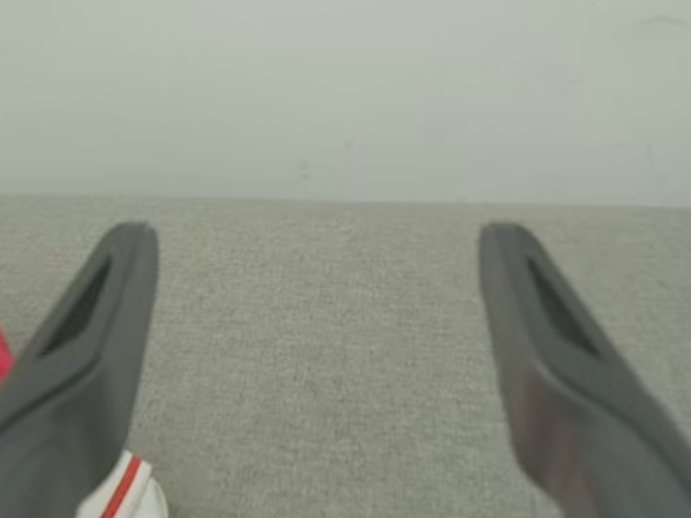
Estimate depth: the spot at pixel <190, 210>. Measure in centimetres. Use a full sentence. Along the camera's viewing axis, the spot at pixel <190, 210> is 51.0 centimetres out.
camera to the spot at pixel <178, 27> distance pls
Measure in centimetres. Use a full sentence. The camera is separated from the spot at pixel <178, 27> by 61.6 centimetres.
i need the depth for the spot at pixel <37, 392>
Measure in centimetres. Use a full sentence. The camera is separated from the spot at pixel <37, 392> by 8.0 centimetres.
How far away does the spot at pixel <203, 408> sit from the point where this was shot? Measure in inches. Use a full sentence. The range from the camera to the spot at pixel <203, 408> is 13.5 inches.
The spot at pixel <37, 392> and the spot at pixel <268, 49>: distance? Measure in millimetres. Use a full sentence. As the crow flies, the spot at pixel <37, 392> to the spot at pixel <268, 49> is 568 millimetres.
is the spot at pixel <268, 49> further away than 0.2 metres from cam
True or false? true
